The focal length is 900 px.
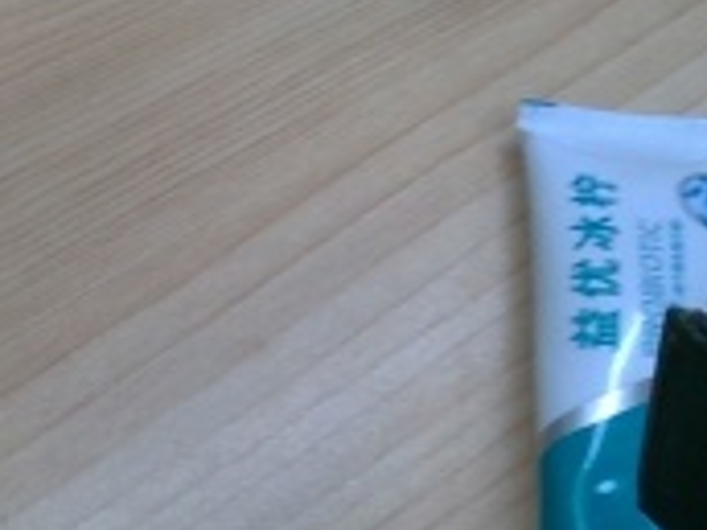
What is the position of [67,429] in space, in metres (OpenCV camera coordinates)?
(-0.057, 0.033, 0.171)

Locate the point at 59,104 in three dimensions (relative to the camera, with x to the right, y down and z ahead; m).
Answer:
(-0.069, -0.038, 0.202)

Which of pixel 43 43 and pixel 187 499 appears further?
pixel 43 43

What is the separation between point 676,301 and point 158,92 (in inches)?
4.62

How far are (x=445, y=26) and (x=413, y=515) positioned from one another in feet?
0.37

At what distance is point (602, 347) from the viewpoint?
0.545 ft

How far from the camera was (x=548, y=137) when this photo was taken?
0.636 feet

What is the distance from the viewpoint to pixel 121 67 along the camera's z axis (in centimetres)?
20.7

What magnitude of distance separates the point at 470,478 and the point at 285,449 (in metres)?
0.04

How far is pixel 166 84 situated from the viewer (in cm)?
20.6

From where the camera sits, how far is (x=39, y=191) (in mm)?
192

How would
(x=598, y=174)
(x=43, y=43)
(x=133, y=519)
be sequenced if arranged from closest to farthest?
(x=133, y=519)
(x=598, y=174)
(x=43, y=43)

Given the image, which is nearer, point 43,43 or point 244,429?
point 244,429

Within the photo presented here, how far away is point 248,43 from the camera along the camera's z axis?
212 mm

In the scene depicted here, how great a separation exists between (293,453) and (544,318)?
0.175 ft

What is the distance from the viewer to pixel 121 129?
20.0 cm

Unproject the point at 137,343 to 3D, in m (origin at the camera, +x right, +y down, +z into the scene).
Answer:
(-0.045, 0.016, 0.180)

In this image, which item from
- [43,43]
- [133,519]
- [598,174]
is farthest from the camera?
[43,43]

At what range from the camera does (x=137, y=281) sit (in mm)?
185

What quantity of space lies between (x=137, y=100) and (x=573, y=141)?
9.5 centimetres

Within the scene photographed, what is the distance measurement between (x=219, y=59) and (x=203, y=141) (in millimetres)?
22

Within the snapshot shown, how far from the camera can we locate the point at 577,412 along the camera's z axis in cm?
16.1

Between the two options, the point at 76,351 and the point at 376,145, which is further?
the point at 376,145
